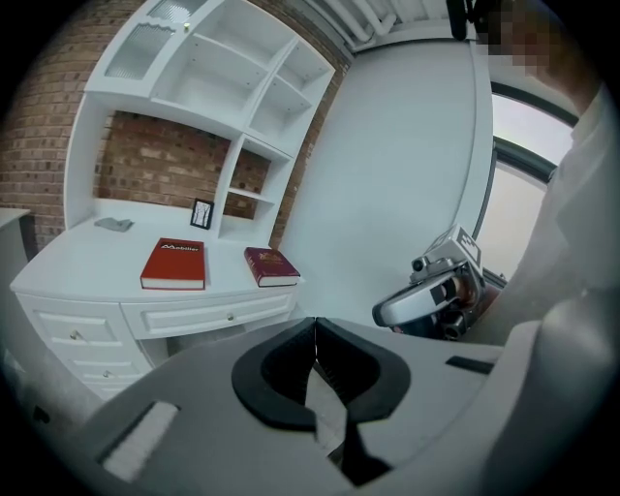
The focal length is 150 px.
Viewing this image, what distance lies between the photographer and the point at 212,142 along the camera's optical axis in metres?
0.623

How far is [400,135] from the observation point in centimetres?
62.6

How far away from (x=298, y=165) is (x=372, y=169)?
0.585 metres

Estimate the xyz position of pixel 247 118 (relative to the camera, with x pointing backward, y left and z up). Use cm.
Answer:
(-47.4, 28.1, 54.7)

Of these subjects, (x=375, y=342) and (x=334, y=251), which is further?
(x=334, y=251)

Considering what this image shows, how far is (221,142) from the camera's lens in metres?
0.655

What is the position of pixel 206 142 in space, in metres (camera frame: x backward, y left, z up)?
(-0.603, 0.591, 0.577)

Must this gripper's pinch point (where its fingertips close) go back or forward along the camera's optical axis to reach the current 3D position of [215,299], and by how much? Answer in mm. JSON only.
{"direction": "forward", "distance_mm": 250}

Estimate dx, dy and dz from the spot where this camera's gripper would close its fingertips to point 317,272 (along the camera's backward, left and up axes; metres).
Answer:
(-0.877, -0.017, -0.124)

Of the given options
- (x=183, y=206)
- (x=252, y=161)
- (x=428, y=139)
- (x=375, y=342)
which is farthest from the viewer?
(x=252, y=161)

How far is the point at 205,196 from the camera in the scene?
0.737m

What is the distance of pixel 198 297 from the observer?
32.0 cm

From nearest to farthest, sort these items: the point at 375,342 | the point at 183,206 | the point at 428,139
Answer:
1. the point at 375,342
2. the point at 428,139
3. the point at 183,206

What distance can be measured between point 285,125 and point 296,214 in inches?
25.29

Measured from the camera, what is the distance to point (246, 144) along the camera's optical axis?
60.5cm

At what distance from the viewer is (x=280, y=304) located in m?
0.568

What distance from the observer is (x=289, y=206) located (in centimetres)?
117.8

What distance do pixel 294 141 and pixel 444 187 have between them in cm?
78.6

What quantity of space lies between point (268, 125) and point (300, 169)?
0.423 m

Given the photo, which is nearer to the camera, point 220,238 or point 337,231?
point 220,238

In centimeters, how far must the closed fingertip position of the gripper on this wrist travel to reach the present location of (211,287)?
39.7

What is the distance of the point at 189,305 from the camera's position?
0.308 m

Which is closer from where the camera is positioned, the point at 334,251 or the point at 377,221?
the point at 377,221

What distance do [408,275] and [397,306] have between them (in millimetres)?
619

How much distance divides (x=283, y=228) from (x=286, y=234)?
66 mm

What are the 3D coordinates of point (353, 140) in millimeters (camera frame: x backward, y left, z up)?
(-832, -262, 704)

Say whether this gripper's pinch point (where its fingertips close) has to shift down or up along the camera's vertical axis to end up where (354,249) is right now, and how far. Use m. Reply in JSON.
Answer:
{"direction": "up", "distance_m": 0.038}
